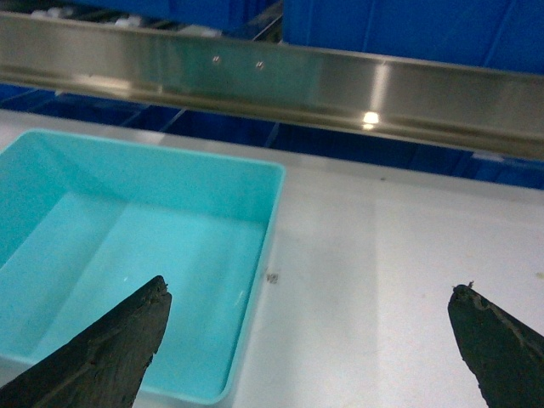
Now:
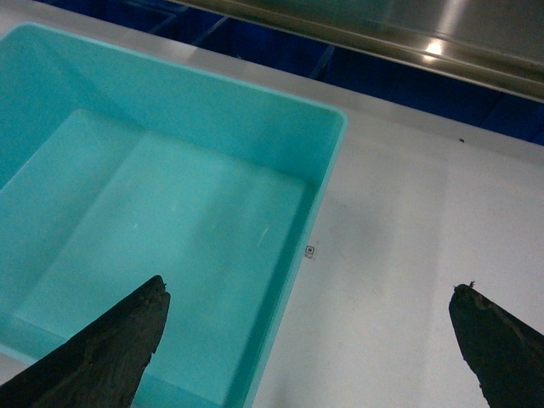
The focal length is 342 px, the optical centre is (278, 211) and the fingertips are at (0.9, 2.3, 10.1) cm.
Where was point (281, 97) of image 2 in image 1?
[235, 161]
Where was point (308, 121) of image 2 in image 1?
[256, 176]
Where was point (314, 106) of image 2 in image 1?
[259, 164]
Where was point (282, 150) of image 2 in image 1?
[240, 202]
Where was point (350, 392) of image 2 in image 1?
[320, 383]
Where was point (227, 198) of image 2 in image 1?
[201, 245]
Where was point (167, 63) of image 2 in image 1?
[143, 146]
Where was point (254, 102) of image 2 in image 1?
[214, 167]
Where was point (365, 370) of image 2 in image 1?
[330, 364]
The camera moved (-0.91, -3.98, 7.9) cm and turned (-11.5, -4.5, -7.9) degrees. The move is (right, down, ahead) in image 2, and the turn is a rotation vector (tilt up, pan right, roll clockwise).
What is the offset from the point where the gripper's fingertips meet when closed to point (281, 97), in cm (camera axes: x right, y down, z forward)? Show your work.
Same point in image 1: (235, 161)
Lens distortion: small, but the shift is too small to rely on once the turn is undone
Depth: about 27.9 cm
Right of the camera = (x - centre x) * depth / focal length = (281 - 278) * 27.9 / 342 = 0.2 cm
Down from the camera = (y - centre y) * depth / focal length = (97 - 211) * 27.9 / 342 = -9.3 cm
Offset = (right, down, depth) - fingertips = (0.2, -9.3, 27.9) - (0.9, 2.3, 10.1) = (-0.7, -11.6, 17.8) cm
Between the fingers? no
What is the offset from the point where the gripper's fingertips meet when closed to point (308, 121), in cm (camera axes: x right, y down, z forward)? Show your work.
Same point in image 1: (256, 176)
Lens distortion: small, but the shift is too small to rely on once the turn is undone
Depth: about 29.1 cm
Right of the camera = (x - centre x) * depth / focal length = (308 - 278) * 29.1 / 342 = 2.6 cm
Down from the camera = (y - centre y) * depth / focal length = (121 - 211) * 29.1 / 342 = -7.7 cm
Offset = (right, down, depth) - fingertips = (2.6, -7.7, 29.1) - (0.9, 2.3, 10.1) = (1.7, -10.0, 19.0) cm
Between the fingers? no
